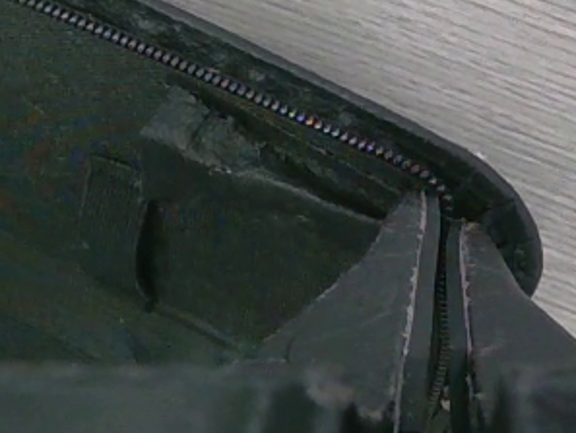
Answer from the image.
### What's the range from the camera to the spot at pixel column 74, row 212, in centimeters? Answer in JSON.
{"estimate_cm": 21.7}

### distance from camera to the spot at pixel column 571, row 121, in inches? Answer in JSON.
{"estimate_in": 8.2}

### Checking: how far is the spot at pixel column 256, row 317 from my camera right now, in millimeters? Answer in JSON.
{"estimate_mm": 207}

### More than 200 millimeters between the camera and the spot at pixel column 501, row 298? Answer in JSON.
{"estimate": false}

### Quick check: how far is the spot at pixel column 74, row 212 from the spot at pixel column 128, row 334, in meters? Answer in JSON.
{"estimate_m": 0.033}

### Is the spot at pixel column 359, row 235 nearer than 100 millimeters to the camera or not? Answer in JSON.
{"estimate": false}

